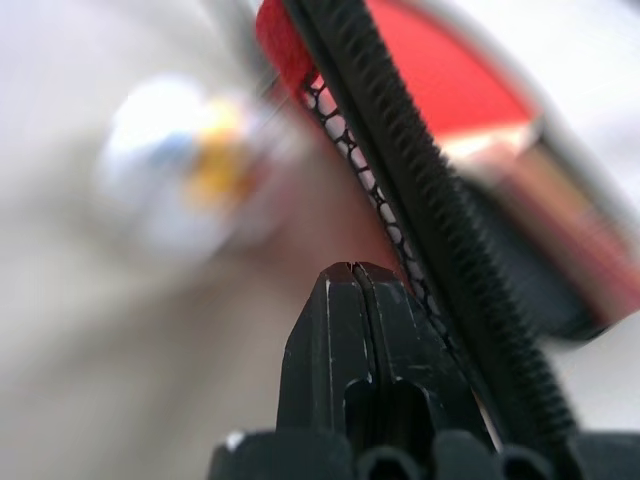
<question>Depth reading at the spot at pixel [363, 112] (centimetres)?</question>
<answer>7.7</answer>
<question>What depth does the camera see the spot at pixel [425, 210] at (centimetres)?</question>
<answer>7.4</answer>
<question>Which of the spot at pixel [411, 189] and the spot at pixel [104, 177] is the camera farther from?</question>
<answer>spot at pixel [104, 177]</answer>
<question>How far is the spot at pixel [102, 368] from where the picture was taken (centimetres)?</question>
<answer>11.2</answer>
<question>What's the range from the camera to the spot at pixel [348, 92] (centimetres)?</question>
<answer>7.8</answer>
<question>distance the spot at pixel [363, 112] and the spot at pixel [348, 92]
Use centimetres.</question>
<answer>0.5</answer>
